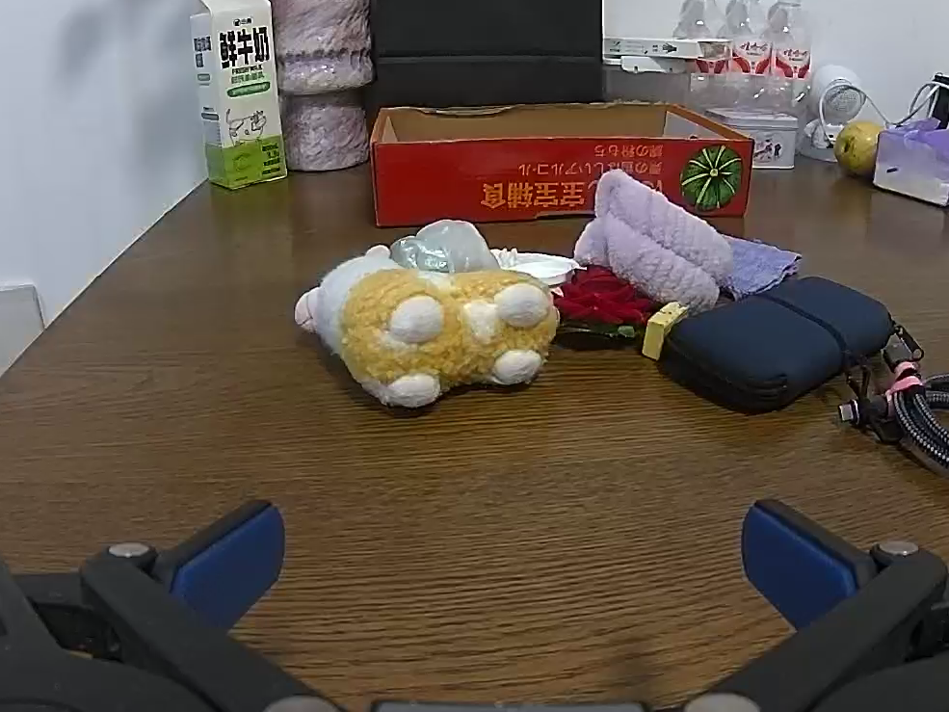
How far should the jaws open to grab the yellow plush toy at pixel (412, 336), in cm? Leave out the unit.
6
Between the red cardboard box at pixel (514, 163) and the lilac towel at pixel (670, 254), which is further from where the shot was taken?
red cardboard box
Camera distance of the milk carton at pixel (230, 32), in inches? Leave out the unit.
27
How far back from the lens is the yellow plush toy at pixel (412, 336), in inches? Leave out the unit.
12
